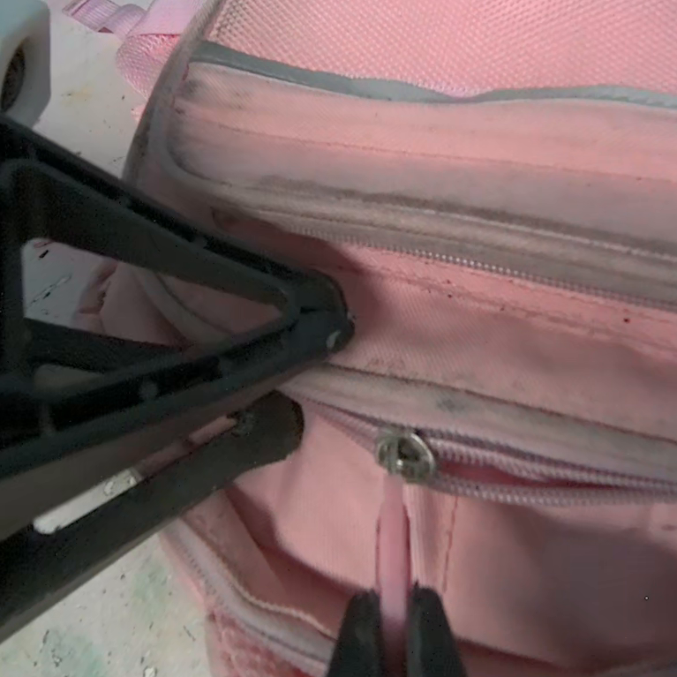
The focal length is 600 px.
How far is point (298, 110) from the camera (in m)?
0.163
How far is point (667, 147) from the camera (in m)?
0.138
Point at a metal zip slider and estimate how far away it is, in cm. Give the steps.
Pixel: (406, 455)
Opposite edges: (376, 441), (438, 469)
Apparent size = √((438 − 376)² + (469 − 441)²) = 68 px
True size ≈ 1.5 cm
Depth = focal length × true size / apparent size = 600 × 1.5 / 68 = 13.2 cm
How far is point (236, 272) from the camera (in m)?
0.133
